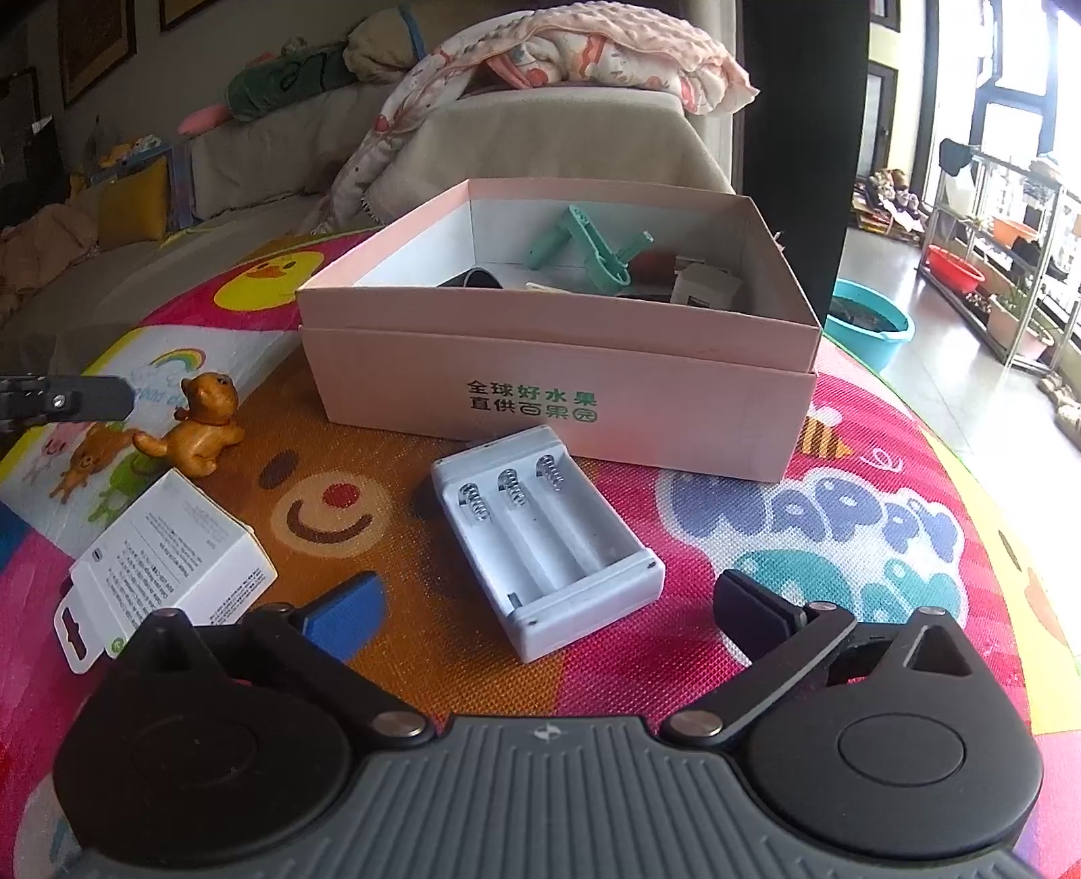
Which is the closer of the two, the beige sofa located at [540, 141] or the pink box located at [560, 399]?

The pink box.

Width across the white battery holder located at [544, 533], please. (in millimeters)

49 mm.

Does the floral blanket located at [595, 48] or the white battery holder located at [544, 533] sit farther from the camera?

The floral blanket.

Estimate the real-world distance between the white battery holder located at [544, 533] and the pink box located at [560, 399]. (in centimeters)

5.0 cm.

